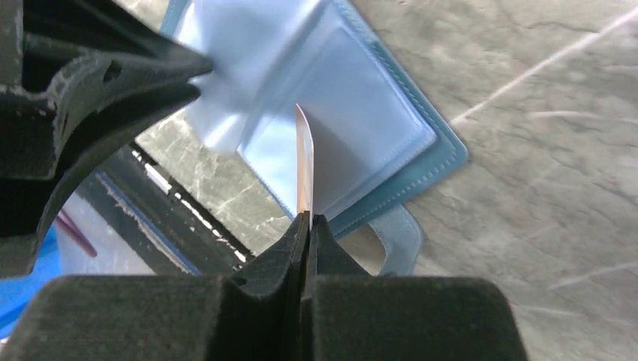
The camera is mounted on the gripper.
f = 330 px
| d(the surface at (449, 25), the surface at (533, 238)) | 0.087 meters |
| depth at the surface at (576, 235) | 0.119 meters |
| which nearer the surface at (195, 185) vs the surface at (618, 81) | the surface at (618, 81) |
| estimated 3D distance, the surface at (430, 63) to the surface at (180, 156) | 0.181 meters |
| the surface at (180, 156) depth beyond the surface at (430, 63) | 0.108 meters |
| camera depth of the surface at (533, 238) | 0.127 meters |
